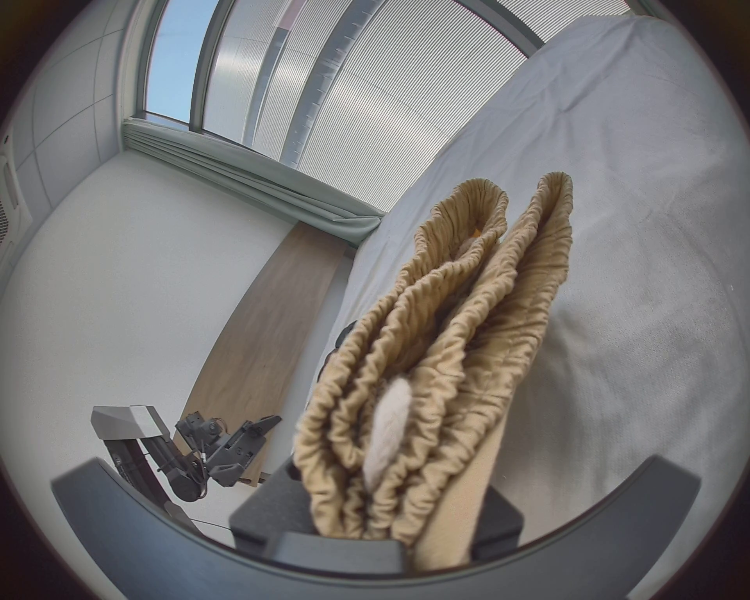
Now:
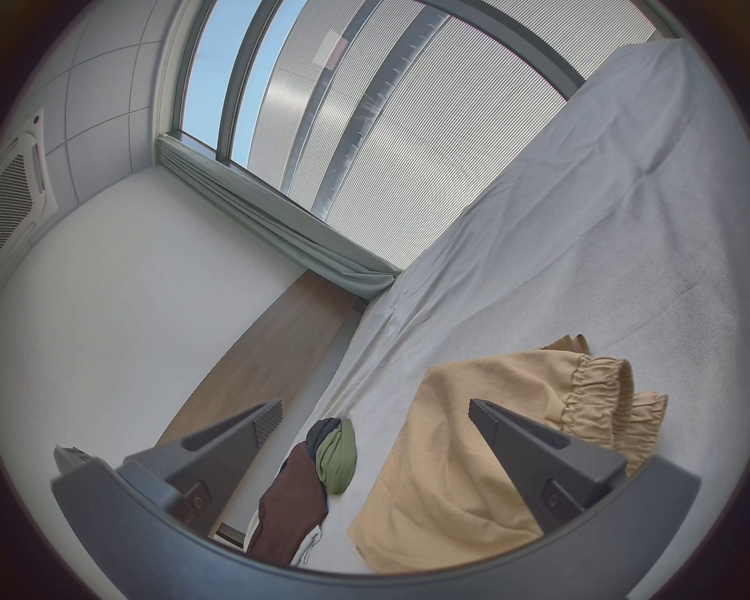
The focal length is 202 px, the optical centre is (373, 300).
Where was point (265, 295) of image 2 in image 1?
[262, 250]
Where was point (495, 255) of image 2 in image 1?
[467, 176]
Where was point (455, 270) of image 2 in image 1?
[438, 194]
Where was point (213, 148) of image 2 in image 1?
[185, 121]
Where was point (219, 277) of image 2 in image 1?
[214, 240]
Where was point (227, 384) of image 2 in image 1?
[244, 332]
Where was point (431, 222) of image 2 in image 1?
[409, 165]
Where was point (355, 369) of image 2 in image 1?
[363, 289]
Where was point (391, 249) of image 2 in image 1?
[375, 193]
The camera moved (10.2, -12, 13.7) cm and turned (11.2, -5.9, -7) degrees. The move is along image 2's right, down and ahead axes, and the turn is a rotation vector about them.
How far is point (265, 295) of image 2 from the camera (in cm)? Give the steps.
Same point in image 1: (262, 250)
Lens distortion: too large to triangulate
Estimated depth ~ 111.0 cm
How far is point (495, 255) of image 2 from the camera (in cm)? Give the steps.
Same point in image 1: (467, 176)
Lens distortion: too large to triangulate
Estimated depth ~ 35.5 cm
